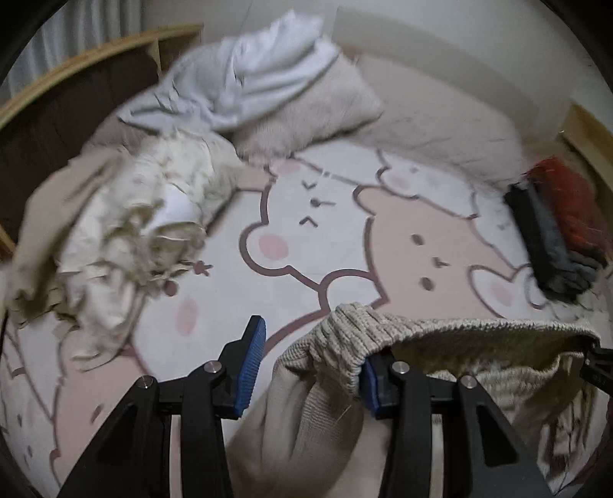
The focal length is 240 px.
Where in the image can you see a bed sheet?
(326,230)

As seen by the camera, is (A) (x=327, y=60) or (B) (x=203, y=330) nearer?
(B) (x=203, y=330)

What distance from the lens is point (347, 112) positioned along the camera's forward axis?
44.7 centimetres

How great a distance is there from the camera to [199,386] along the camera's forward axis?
0.215ft

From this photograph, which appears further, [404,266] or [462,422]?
[404,266]

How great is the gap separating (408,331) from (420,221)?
35.1 cm

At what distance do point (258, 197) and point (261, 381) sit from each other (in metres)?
0.283

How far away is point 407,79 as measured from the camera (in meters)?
0.490

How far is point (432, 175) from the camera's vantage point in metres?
0.478

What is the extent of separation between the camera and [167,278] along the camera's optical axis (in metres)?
0.274

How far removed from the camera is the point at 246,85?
1.113 ft

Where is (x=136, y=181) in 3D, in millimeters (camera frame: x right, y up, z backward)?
(-184, 89, -202)

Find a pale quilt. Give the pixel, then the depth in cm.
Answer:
(249,69), 32.6 cm

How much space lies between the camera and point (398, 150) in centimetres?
50.5

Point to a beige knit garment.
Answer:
[441, 337]

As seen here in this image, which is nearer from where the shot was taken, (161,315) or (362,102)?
(161,315)

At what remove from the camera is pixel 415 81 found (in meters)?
0.489

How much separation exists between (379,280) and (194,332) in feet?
0.802

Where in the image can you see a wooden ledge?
(77, 69)

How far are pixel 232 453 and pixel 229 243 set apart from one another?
0.266 meters

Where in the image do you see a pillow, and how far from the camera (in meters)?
[318,111], 0.417 meters

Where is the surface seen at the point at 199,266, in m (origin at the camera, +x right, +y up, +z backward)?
(-0.137, -0.006, -0.294)
